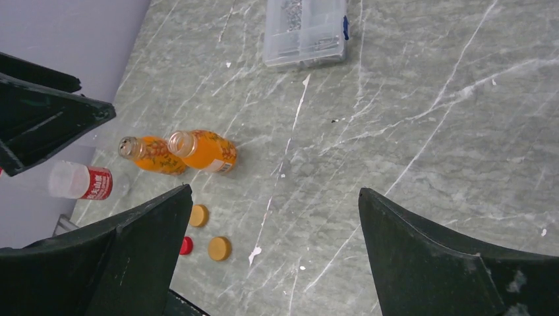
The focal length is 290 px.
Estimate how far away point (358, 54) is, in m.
0.453
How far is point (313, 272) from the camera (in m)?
0.411
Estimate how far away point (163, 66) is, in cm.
65.2
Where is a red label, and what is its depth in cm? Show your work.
Position in the image: (99, 189)
Edge pixels: (94, 199), (102, 168)
Apparent span = √((102 - 94)² + (199 - 168)²) = 32 px
True span ≈ 6.2 cm
Distance from the camera = focal length · true span / apparent span = 290 · 6.2 / 32 = 56.2 cm
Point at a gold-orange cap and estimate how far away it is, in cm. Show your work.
Position in the image: (220, 249)
Edge pixels: (219, 236), (219, 261)
Apparent span = 261 - 236 = 25 px
True span ≈ 3.9 cm
Distance from the camera = focal length · true span / apparent span = 290 · 3.9 / 25 = 45.2 cm
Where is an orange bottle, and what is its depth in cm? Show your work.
Position in the image: (206, 151)
Edge pixels: (168, 141), (236, 157)
Apparent span = √((236 - 168)² + (157 - 141)²) = 70 px
True span ≈ 11.4 cm
Distance from the camera = focal length · true span / apparent span = 290 · 11.4 / 70 = 47.2 cm
